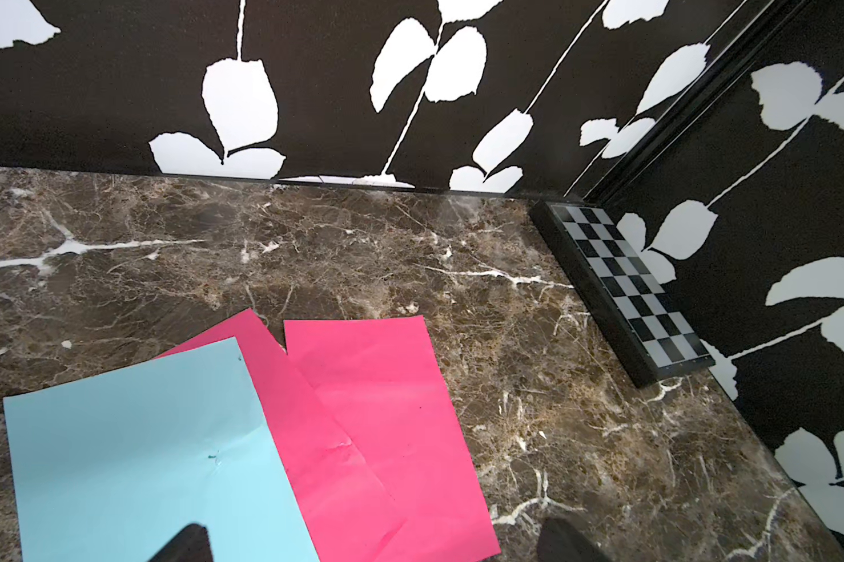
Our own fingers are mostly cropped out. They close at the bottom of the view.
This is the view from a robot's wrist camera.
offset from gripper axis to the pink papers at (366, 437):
left by 0.1 inches; down by 5.5 inches
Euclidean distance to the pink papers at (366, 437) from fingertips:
9.0 inches
